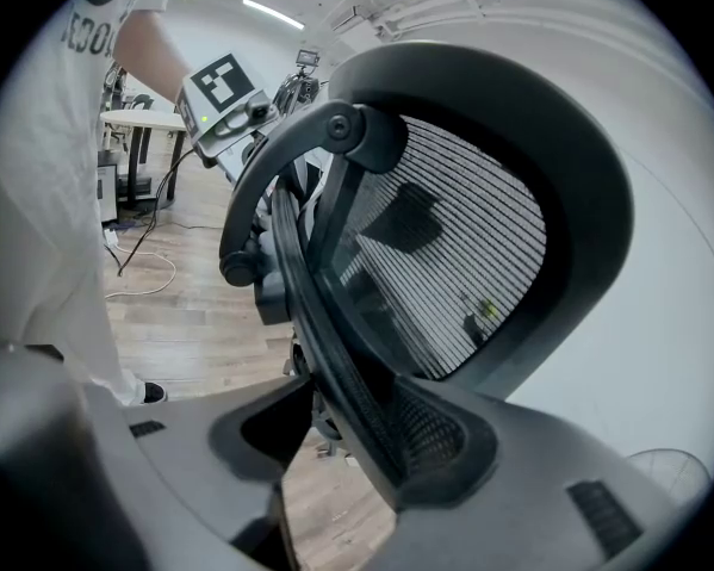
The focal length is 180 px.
Along the camera's viewing axis, the spot at pixel 188,264 is 36.1 inches out.
The spot at pixel 219,320 is at a depth of 33.4 inches.
The spot at pixel 198,328 sits 29.2 inches from the camera.
Straight-line distance, the spot at pixel 219,199 to the spot at pixel 273,330: 64.1 inches.
